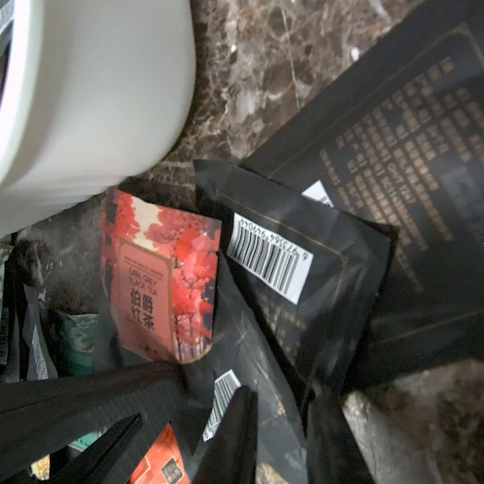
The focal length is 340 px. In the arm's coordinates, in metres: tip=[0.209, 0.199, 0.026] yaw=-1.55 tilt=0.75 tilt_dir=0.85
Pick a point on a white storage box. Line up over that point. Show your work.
White storage box: at (103, 54)
Where the gripper would land: (305, 376)
Offset right in the image ≈ -0.040 m
Offset up in the image ≈ 0.090 m
Image right, in the arm's axes = (cos(yaw), sin(yaw)) = (cos(-1.55), sin(-1.55)) = (0.021, -1.000)
Image up, in the arm's axes = (-sin(yaw), cos(yaw)) = (1.000, 0.021)
Move = offset right × image right + offset up × image up = -0.040 × (0.021, -1.000) + 0.090 × (1.000, 0.021) = (0.089, 0.042) m
New position = tip + move = (0.209, 0.199) + (0.089, 0.042) = (0.298, 0.241) m
Length of the move = √(0.089² + 0.042²) = 0.098 m
Lined up before the move (within 0.02 m)? 0.098 ≥ 0.02, so no
